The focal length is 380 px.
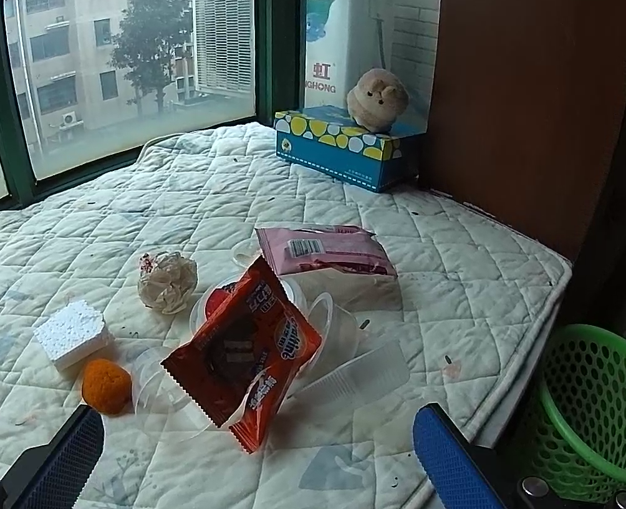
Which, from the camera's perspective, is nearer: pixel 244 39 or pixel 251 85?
pixel 244 39

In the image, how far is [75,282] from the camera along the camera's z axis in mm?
371

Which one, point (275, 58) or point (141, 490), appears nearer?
point (141, 490)

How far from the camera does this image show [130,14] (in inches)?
23.00

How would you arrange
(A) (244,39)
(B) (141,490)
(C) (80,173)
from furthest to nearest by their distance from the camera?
(A) (244,39), (C) (80,173), (B) (141,490)

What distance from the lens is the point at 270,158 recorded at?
0.700m

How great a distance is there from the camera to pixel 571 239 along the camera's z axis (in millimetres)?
478

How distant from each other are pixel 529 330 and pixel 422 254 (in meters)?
0.158

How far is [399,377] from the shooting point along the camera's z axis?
0.297 metres

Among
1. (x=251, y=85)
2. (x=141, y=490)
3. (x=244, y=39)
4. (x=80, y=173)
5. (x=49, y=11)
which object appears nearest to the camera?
(x=141, y=490)

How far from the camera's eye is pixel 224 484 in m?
0.210

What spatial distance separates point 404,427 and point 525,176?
0.426m

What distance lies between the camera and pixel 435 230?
19.85 inches

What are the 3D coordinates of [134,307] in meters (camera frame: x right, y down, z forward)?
(-0.174, 0.050, 0.345)

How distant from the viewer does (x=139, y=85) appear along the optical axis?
2.208 feet

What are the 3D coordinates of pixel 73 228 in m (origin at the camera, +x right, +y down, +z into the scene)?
(-0.337, -0.046, 0.471)

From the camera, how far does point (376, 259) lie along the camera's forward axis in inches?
14.08

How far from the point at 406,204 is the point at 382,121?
0.425 feet

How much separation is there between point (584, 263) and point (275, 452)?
1.732 feet

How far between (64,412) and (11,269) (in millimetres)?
267

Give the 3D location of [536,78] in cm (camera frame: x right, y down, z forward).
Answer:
(31.9, -25.2, 43.0)

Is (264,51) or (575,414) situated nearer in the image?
(575,414)

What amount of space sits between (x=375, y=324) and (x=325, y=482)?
0.163 meters
